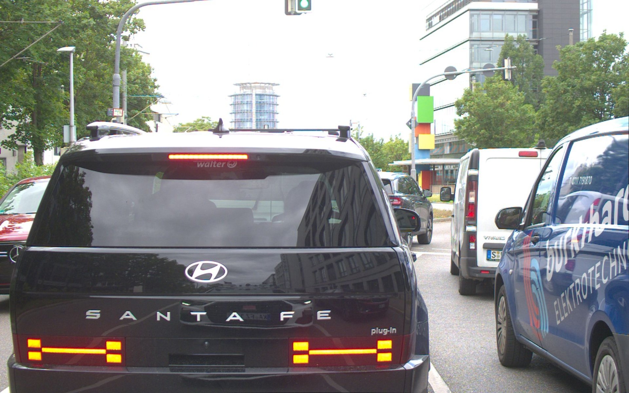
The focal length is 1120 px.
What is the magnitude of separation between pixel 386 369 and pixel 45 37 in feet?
137

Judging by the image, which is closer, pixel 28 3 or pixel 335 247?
pixel 335 247

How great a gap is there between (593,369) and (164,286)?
308 cm

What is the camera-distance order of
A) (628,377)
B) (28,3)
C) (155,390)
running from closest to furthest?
(155,390), (628,377), (28,3)

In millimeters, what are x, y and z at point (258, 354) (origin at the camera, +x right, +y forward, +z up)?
(-208, 4364, -624)

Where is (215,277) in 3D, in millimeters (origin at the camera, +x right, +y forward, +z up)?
(-377, 4358, -327)

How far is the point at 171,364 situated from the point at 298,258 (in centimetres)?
64

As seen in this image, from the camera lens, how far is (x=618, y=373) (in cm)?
590

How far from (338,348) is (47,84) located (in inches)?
1866

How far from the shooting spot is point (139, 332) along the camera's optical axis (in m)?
4.38

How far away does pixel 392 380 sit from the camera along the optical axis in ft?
14.6

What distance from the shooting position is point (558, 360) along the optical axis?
7451 millimetres

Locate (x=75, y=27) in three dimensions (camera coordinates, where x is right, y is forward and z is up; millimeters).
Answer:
(-9750, 46217, 6741)

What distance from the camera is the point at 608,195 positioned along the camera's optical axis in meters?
6.38

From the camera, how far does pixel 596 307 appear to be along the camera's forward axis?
6.15 metres

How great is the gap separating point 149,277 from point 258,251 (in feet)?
1.45

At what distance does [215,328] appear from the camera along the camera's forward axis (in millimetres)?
4377

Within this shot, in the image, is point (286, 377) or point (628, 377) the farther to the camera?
point (628, 377)

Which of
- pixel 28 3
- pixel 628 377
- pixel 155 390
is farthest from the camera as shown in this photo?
pixel 28 3

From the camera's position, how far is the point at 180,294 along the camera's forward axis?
4351mm

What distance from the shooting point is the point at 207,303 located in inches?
171

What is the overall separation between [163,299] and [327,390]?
721 millimetres

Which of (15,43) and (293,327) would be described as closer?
(293,327)
